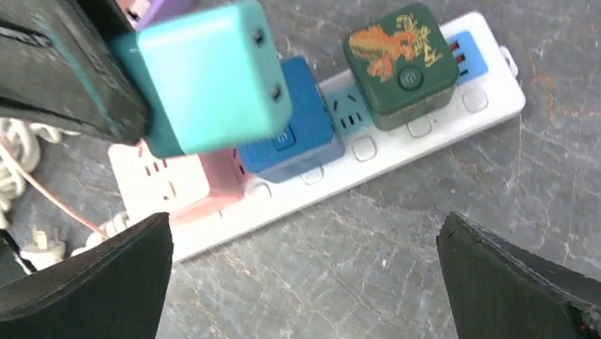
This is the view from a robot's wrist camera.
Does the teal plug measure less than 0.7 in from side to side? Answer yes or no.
no

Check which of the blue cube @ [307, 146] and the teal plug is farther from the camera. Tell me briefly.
That would be the blue cube.

